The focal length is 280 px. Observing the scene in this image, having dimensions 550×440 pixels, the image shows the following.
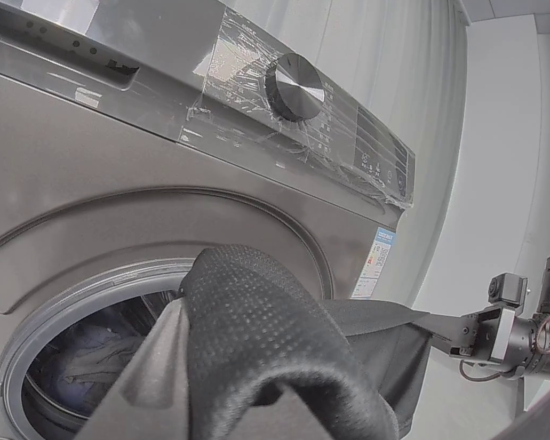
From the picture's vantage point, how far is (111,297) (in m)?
0.194

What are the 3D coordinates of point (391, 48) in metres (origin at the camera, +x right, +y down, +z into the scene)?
(0.669, -0.848, 1.286)

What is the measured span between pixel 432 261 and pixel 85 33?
282.0 cm

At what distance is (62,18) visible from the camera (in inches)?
3.98

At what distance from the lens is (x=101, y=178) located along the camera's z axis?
159 millimetres

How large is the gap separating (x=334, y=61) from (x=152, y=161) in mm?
1076

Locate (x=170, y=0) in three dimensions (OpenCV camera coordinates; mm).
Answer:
(-67, -156, 148)

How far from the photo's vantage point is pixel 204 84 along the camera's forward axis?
17.5 cm

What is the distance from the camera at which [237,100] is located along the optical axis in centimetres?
19.6

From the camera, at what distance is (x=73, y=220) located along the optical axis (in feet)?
0.537

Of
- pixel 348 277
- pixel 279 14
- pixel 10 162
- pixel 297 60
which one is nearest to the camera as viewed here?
pixel 10 162

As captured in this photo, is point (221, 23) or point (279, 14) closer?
point (221, 23)

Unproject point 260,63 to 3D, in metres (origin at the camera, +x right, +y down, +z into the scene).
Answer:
(-0.007, -0.129, 0.208)

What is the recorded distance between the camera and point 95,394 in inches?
13.43

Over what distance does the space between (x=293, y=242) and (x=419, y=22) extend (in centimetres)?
197.5

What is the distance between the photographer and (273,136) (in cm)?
23.1

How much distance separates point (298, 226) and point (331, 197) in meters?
0.051

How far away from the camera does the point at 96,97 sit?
138 millimetres

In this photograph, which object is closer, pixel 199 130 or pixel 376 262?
pixel 199 130

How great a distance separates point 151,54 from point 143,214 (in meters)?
0.119

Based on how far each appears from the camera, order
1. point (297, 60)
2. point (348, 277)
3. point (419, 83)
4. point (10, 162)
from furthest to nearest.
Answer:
point (419, 83) > point (348, 277) > point (297, 60) > point (10, 162)

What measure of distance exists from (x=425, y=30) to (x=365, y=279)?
1.963 metres

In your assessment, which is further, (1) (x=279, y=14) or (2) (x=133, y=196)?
(1) (x=279, y=14)
